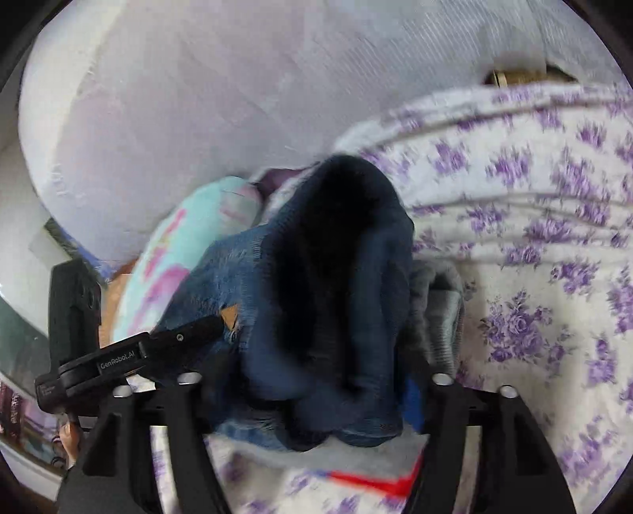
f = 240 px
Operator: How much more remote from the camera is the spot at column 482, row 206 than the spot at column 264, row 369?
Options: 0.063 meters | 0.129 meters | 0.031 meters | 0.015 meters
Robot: 0.129 meters
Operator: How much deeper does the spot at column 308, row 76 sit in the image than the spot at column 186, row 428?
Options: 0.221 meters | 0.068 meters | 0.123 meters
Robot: 0.221 meters
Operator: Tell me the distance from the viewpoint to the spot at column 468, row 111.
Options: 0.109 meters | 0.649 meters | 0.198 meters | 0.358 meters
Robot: 0.198 meters
